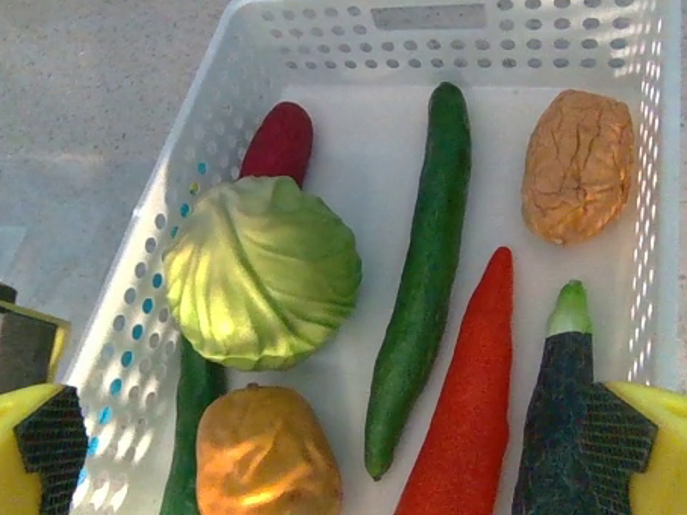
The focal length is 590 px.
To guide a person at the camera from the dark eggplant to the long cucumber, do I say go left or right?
left
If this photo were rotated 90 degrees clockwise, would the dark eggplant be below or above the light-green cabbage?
below
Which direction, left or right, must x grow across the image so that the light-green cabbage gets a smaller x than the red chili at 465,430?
right
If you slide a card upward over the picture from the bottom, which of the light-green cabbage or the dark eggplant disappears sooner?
the dark eggplant
